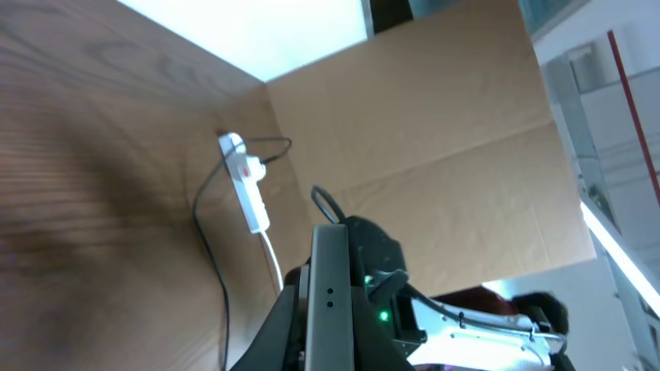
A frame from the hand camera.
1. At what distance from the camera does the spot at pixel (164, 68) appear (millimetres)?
Approximately 572 millimetres.
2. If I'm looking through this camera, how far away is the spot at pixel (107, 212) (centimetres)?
About 37.1 centimetres from the camera.
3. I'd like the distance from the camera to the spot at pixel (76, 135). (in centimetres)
Around 36.2 centimetres.
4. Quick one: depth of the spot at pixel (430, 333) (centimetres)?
That's 34.2 centimetres.
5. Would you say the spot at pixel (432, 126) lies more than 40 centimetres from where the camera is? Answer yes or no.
Yes
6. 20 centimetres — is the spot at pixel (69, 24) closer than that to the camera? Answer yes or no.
No
